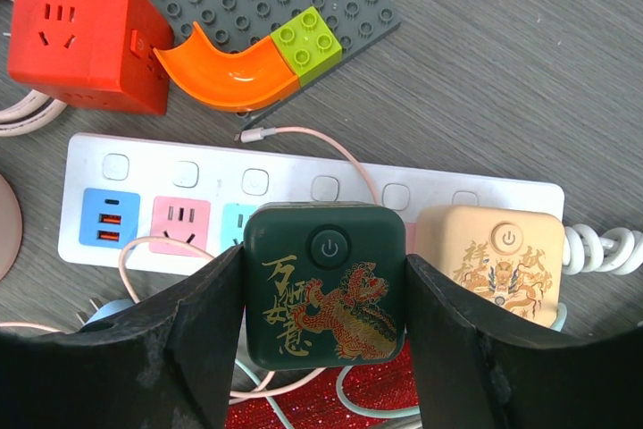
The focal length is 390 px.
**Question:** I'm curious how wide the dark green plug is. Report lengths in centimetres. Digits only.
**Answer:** 5.5

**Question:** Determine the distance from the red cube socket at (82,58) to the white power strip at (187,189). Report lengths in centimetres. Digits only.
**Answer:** 8.5

